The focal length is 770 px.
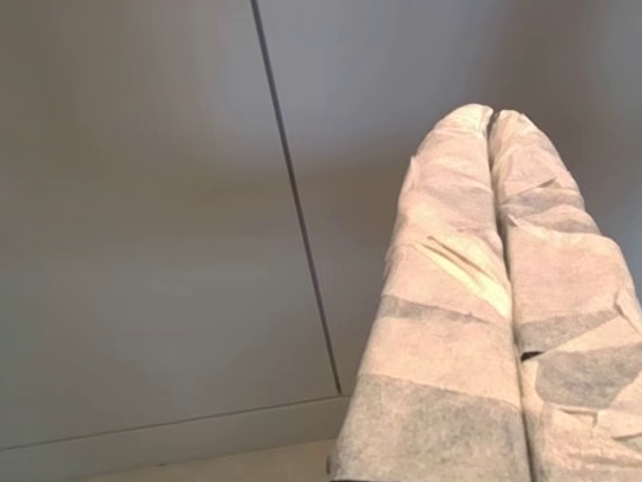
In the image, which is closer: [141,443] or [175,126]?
[175,126]

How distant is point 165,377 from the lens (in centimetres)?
90.2

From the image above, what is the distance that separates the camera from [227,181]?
675mm

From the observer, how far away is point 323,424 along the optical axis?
1031 mm

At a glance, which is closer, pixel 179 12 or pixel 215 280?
pixel 179 12

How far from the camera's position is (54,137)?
2.036 feet

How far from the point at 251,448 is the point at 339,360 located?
21.8 centimetres

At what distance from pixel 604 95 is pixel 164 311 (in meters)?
0.478

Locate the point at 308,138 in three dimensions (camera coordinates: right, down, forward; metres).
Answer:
(-0.008, -0.086, 0.647)

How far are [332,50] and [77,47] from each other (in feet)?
0.594

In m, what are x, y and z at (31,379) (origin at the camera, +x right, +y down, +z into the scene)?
(-0.304, 0.145, 0.877)

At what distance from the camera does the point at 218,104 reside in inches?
24.00

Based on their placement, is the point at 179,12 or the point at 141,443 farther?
the point at 141,443

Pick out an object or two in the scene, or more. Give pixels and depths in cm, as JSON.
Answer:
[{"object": "cabinet doors", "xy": [137, 39], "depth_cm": 55.8}]

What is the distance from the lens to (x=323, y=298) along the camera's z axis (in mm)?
822

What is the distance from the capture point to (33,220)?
68.9cm

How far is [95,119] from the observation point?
0.612m

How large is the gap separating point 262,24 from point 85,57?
128 millimetres
